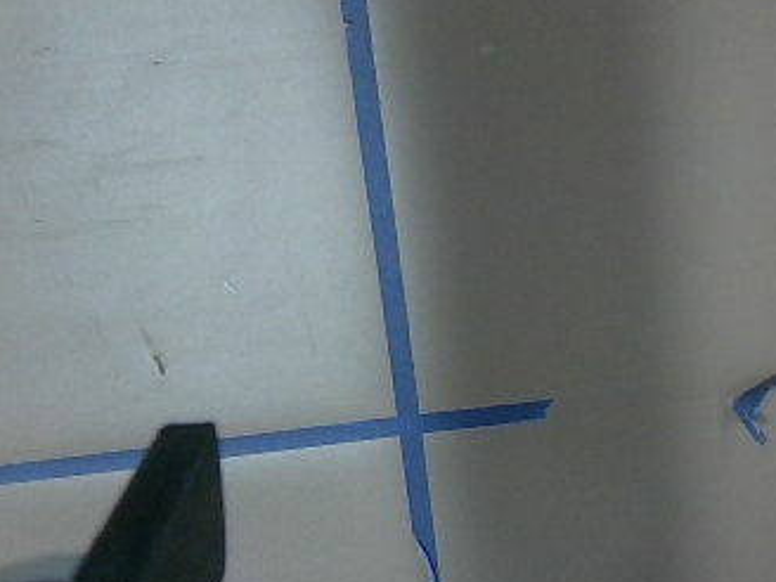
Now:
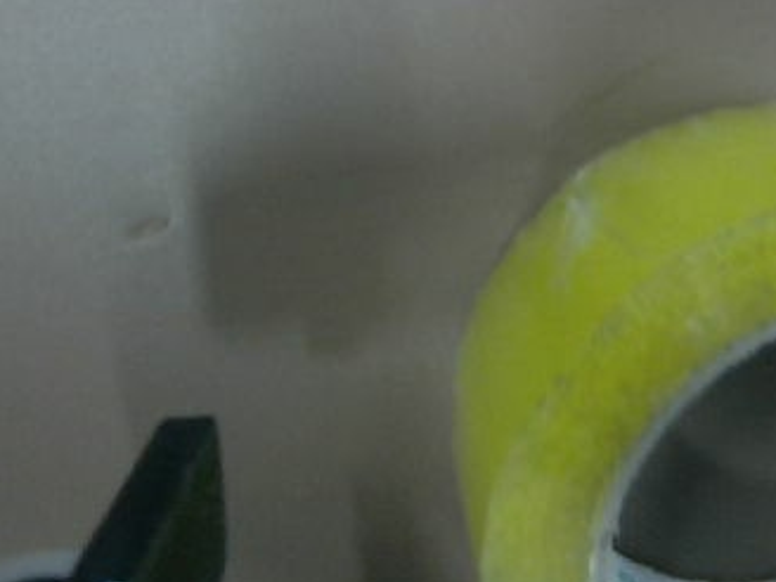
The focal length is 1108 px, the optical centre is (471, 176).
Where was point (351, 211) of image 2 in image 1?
[576, 43]
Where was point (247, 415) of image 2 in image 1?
[522, 132]
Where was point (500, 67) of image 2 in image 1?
out of view
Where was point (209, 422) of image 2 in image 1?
on the gripper
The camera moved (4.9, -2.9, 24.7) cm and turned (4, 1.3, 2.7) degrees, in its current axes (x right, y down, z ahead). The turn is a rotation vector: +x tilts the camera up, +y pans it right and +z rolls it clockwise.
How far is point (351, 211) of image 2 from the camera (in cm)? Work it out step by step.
In image 1: (576, 43)
Lens distortion: small
Without the rotation = (576, 43) rotated by (-4, -1.3, -2.7) degrees = (546, 117)
Disparity in x = 546 − 351 = 195 px
Pixels from centre = 546 − 471 = 75 px
Depth = (focal length × move right − pixels from centre × move ahead) ÷ disparity = (1108 × 4.9 − 75 × 24.7) ÷ 195 = (5429.2 − 1852.5) ÷ 195 = 3576.7 ÷ 195 = 18.3 cm
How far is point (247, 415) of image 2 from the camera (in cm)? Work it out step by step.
In image 1: (522, 132)
Lens distortion: small
Without the rotation = (522, 132) rotated by (-4, -1.3, -2.7) degrees = (497, 208)
Disparity in x = 497 − 247 = 250 px
Pixels from centre = 497 − 471 = 26 px
Depth = (focal length × move right − pixels from centre × move ahead) ÷ disparity = (1108 × 4.9 − 26 × 24.7) ÷ 250 = (5429.2 − 642.2) ÷ 250 = 4787 ÷ 250 = 19.1 cm
